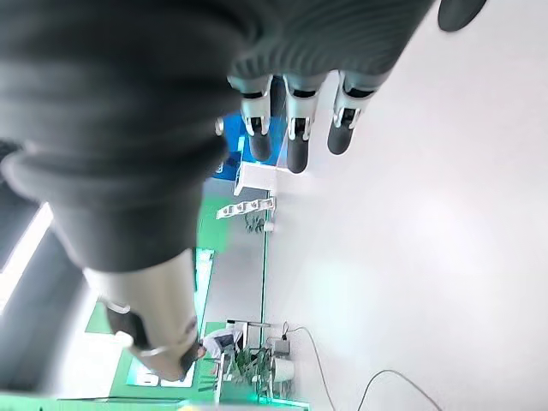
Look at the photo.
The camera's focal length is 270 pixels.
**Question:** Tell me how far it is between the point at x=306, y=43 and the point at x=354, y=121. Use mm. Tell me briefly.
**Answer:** Best guess: 89 millimeters.

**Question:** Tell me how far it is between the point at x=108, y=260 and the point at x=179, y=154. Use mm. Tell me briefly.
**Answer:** Best guess: 29 millimeters.

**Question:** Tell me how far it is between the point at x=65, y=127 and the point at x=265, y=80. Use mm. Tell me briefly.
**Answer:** Best guess: 94 millimeters.

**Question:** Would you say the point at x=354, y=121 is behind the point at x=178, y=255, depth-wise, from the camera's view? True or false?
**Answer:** True.

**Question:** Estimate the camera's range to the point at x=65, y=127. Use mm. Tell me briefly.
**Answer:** Approximately 50 millimeters.

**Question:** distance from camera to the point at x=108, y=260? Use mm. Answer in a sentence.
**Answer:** I'd estimate 60 millimeters.

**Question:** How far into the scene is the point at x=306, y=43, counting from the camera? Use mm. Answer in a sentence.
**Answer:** The point at x=306, y=43 sits about 71 millimeters away.

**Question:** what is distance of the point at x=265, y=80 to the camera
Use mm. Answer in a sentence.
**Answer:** Its depth is about 123 millimeters.

